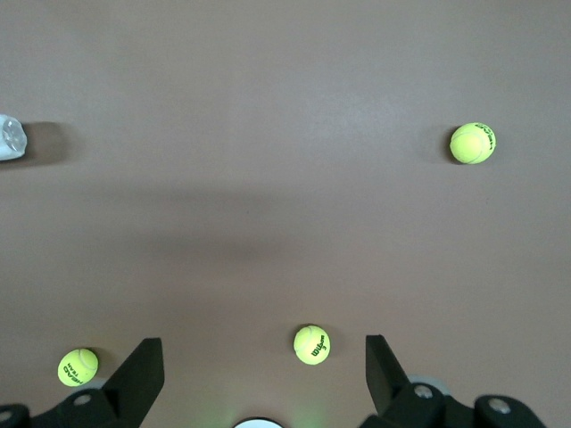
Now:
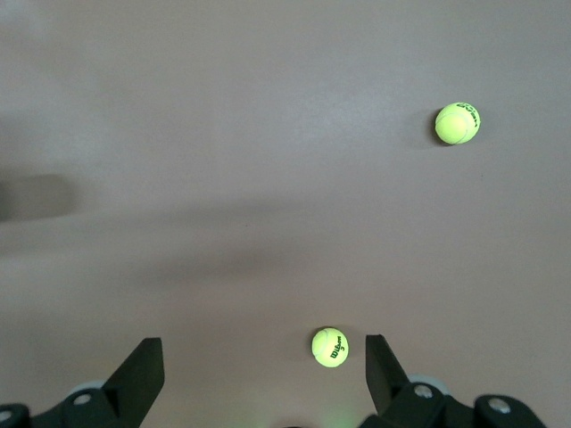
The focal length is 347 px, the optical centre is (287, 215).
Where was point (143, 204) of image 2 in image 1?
[147, 175]
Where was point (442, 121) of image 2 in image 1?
[458, 139]
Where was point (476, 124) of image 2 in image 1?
[491, 147]
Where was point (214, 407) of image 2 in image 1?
[188, 387]
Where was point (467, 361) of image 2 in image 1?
[443, 378]
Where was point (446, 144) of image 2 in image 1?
[458, 162]
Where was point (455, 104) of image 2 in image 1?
[473, 124]
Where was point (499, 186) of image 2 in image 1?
[502, 212]
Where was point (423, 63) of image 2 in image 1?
[448, 78]
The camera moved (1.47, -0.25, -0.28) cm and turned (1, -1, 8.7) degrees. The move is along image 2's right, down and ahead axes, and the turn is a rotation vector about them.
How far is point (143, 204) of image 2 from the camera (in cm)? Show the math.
Match in image 1: (147, 175)
Lens distortion: small
With the camera's turn undone = (147, 175) rotated by (-1, 1, -8.7) degrees = (150, 202)
Shift in x = 150 - 143 = 7 px, too small to triangulate
Estimated depth ≈ 63.2 cm
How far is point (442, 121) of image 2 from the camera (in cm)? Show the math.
Match in image 1: (458, 139)
Lens distortion: small
With the camera's turn undone = (458, 139) rotated by (-1, 1, -8.7) degrees = (452, 119)
Shift in x = 452 - 442 = 10 px
Pixels from centre = 452 - 287 = 165 px
Depth = (focal length × move right - pixels from centre × move ahead) / shift = (347 × 1.47 - 165 × (-0.28)) / 10 = (510.09 - (-46.2)) / 10 = 556.29 / 10 = 55.6 cm
